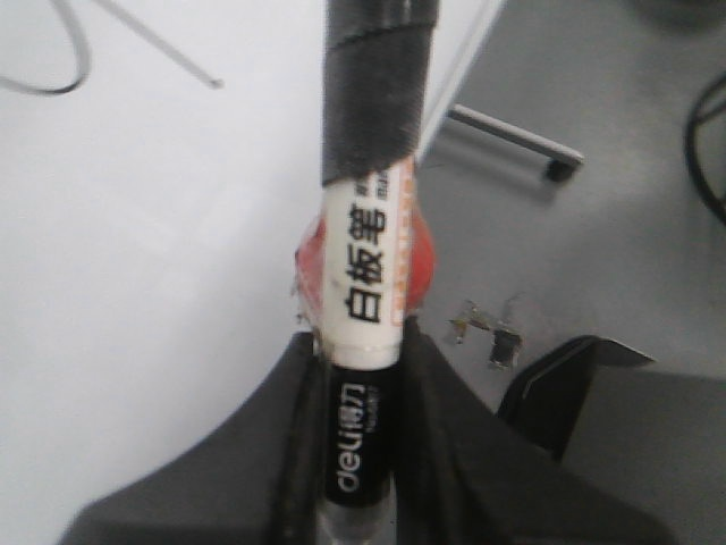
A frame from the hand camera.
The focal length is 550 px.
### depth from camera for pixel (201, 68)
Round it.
I'd say 32 centimetres.

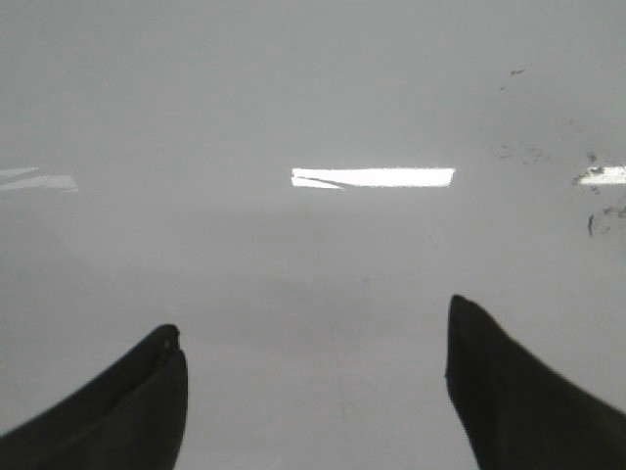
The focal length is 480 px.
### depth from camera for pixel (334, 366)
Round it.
I'd say 35 centimetres.

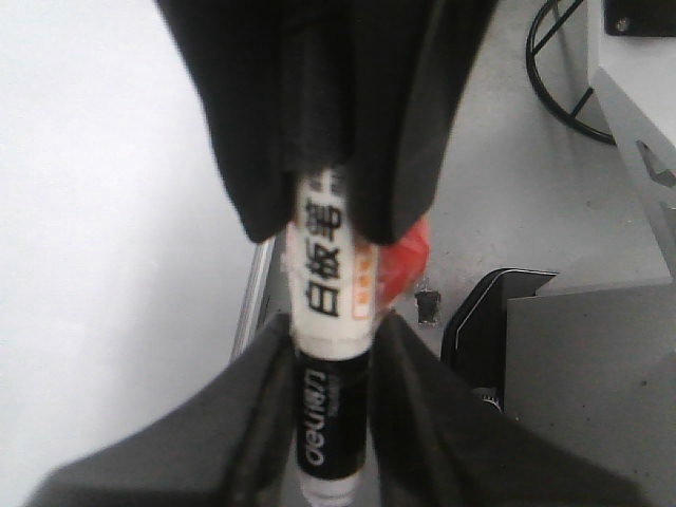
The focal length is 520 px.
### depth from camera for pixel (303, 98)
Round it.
I'd say 7 centimetres.

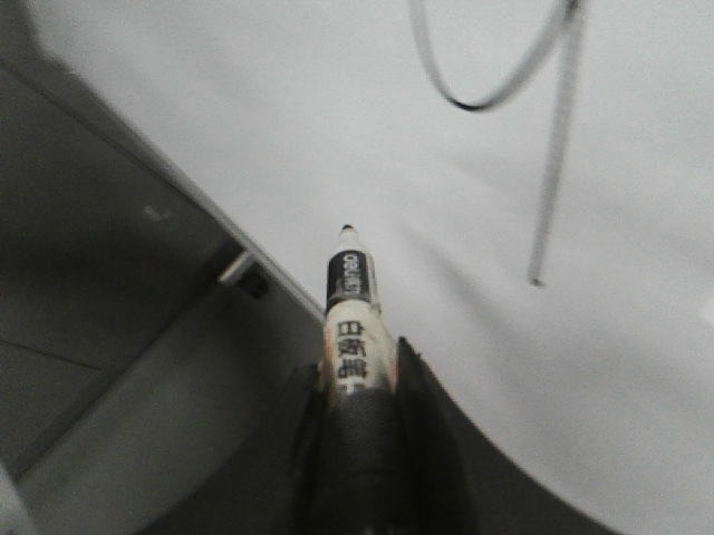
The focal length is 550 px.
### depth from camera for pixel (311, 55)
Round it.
I'd say 29 centimetres.

